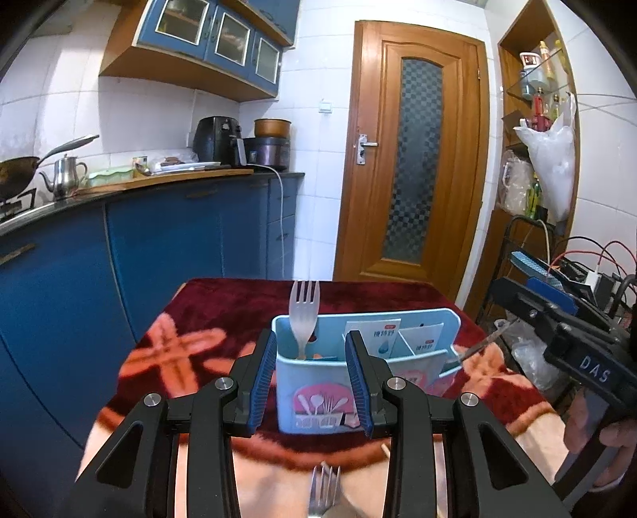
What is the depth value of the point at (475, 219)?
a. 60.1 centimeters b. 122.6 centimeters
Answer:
b
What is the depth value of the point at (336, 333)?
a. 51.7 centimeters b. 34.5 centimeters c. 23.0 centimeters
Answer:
c
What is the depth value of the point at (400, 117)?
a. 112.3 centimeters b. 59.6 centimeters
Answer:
a
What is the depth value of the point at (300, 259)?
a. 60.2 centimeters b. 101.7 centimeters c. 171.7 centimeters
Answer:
c
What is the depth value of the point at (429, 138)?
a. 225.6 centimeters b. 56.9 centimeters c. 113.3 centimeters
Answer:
c
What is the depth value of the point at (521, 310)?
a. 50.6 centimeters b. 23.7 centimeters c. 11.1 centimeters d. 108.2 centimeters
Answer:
c
